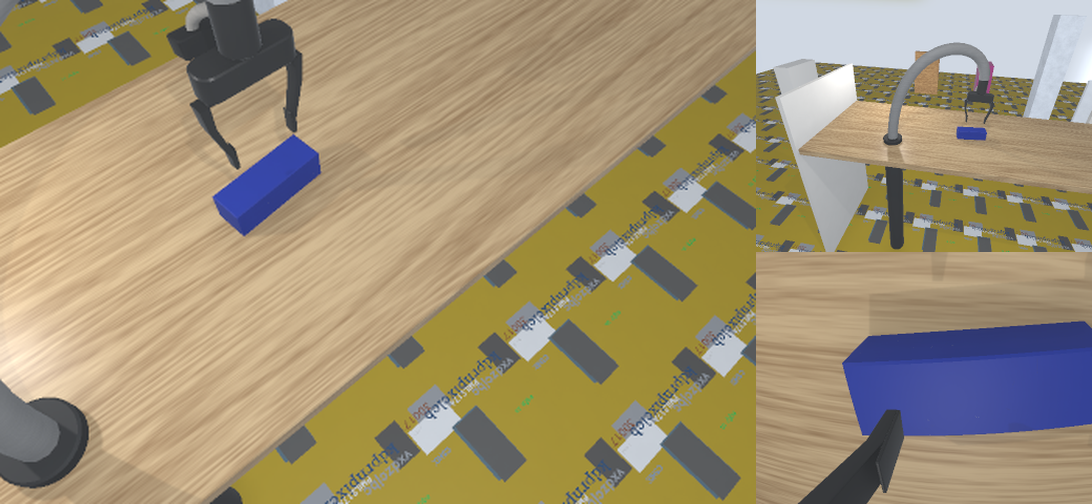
Estimate how far from the lens the block at (x=980, y=379) is. Measure in mm. 157 mm
camera to pixel (x=1013, y=285) distance pls
Measure in mm. 176 mm
distance the block at (x=980, y=379) and pixel (x=901, y=368)
Measure in mm. 41 mm
Depth of pixel (x=954, y=357) from the viewer? Measure in mm. 155 mm
What's the depth to pixel (x=1004, y=291)? Measure in mm. 178 mm
Estimate depth: pixel (x=785, y=415). Measure in mm. 259 mm
